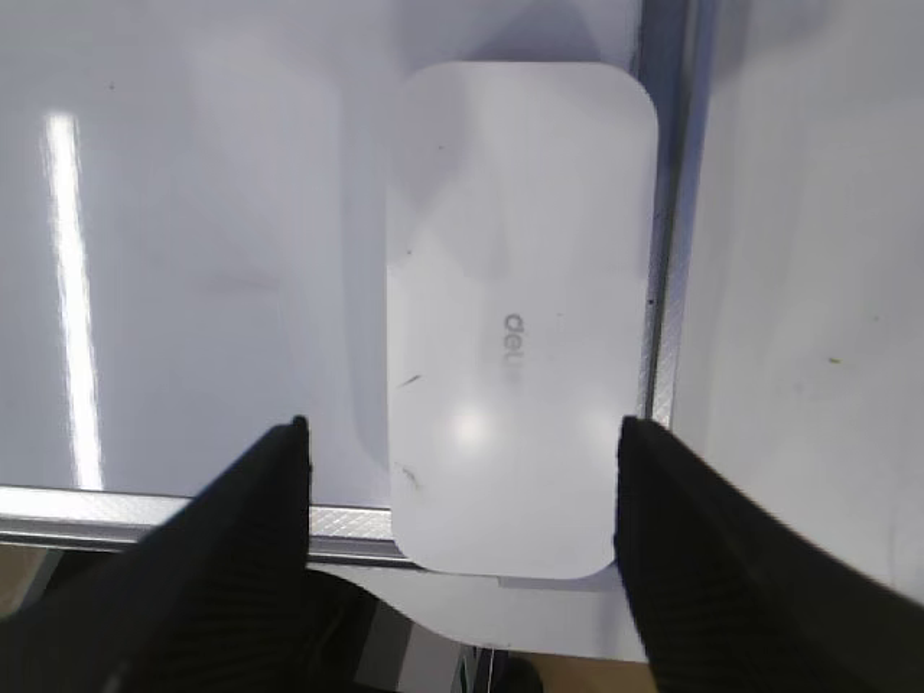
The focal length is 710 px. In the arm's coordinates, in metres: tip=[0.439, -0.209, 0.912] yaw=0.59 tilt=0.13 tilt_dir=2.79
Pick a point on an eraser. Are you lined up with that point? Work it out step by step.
Eraser: pixel (520, 319)
Going straight down, the gripper lands at: (469, 361)
Gap right in the image ≈ 0.012 m
Gap up in the image ≈ 0.010 m
Image right, in the arm's axes = (cos(yaw), sin(yaw)) = (cos(0.59), sin(0.59)) = (0.831, 0.556)
Image up, in the arm's axes = (-sin(yaw), cos(yaw)) = (-0.556, 0.831)
Move = gap right × image right + gap up × image up = 0.012 × (0.831, 0.556) + 0.010 × (-0.556, 0.831) = (0.004, 0.015) m
Goal = tip + move = (0.439, -0.209) + (0.004, 0.015) = (0.443, -0.194) m
Length of the move = √(0.004² + 0.015²) = 0.016 m
Lined up (within 0.02 m)? 0.016 < 0.02, so yes
